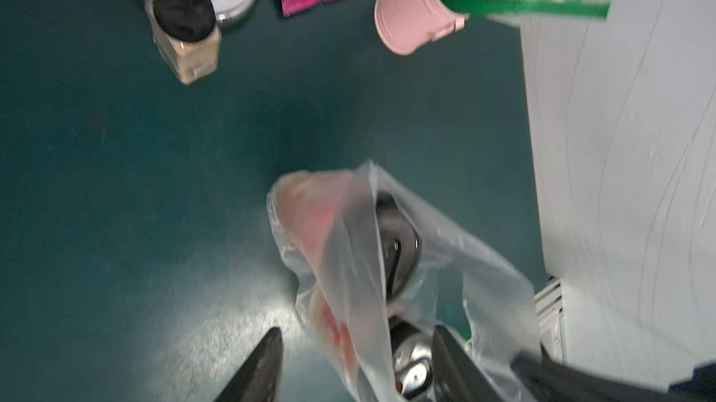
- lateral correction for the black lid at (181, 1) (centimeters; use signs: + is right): -13.1
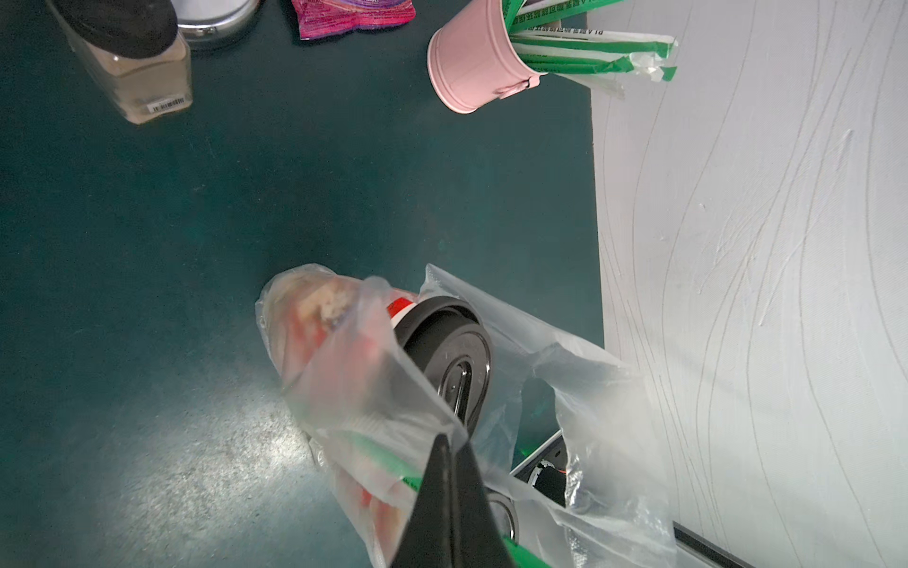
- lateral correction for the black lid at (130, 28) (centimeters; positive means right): -14.2
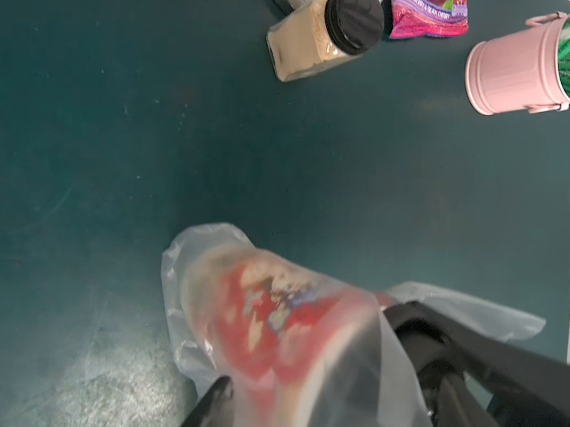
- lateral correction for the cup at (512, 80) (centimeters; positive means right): +20.5
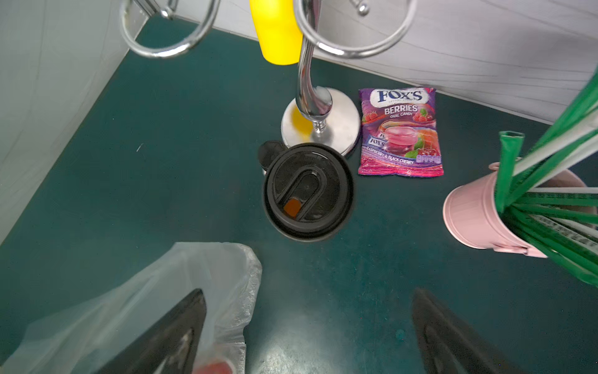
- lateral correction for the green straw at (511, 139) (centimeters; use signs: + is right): +17.4
